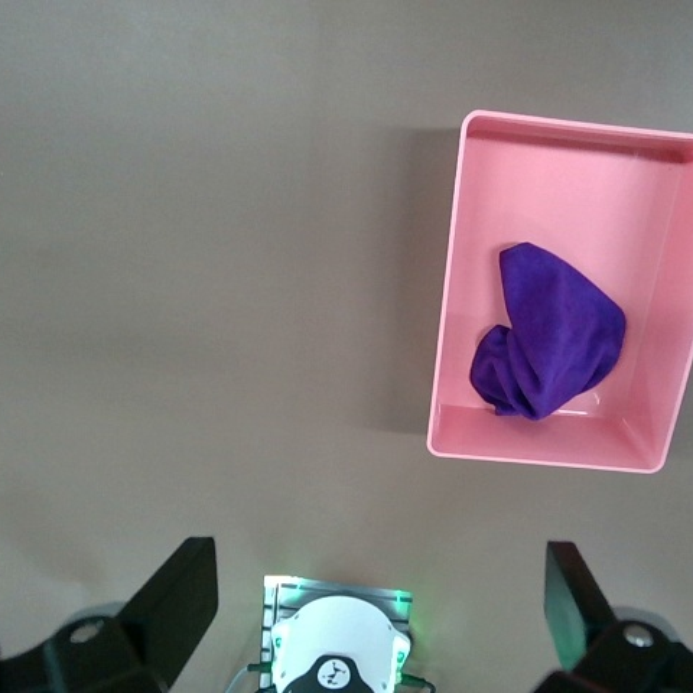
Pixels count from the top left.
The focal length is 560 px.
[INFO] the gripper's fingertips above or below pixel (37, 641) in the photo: Above.
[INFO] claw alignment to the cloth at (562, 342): Right by 15.4 centimeters, then up by 1.9 centimeters.
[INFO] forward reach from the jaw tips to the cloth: 40.3 centimeters.
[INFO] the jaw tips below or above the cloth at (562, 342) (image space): Below.
